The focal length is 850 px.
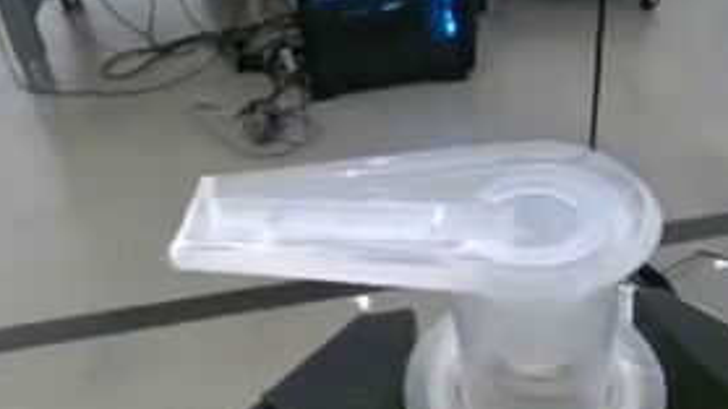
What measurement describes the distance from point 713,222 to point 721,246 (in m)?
0.067

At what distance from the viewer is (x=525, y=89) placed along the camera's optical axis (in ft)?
7.246

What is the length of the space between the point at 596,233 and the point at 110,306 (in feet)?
5.812

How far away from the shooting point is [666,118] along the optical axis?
2.007 meters

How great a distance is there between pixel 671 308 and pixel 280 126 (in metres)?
2.144

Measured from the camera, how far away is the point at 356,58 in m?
2.317

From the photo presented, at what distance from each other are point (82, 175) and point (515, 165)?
2196 mm

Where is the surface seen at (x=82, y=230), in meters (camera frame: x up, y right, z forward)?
(-0.057, -0.633, 1.976)

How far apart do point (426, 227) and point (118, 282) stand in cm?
181.7

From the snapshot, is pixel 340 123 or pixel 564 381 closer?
pixel 564 381

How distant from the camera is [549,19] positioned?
250.8 centimetres

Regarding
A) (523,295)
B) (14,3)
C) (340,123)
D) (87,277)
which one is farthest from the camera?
(14,3)

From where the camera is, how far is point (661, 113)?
203.1 cm

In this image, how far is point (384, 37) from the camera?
2.295m

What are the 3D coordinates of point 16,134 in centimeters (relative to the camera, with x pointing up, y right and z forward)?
(19.4, -93.6, 236.9)

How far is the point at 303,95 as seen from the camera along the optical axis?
234.5 cm

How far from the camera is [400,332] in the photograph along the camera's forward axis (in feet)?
0.311

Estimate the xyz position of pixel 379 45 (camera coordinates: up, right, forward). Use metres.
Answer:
(0.437, 0.046, 2.308)

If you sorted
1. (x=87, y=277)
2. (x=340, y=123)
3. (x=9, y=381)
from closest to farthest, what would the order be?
1. (x=9, y=381)
2. (x=87, y=277)
3. (x=340, y=123)

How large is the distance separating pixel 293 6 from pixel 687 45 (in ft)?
3.731

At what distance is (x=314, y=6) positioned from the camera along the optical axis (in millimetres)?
2228

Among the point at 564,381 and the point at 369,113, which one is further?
the point at 369,113

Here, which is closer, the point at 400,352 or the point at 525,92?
the point at 400,352
